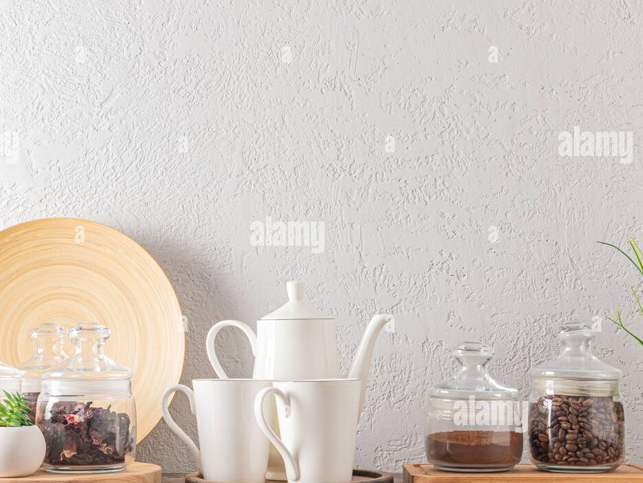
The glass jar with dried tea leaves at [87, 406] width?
0.10 m
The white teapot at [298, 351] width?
0.21 m
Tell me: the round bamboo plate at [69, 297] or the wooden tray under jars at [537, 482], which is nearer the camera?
The wooden tray under jars
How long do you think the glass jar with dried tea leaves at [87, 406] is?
0.15 m
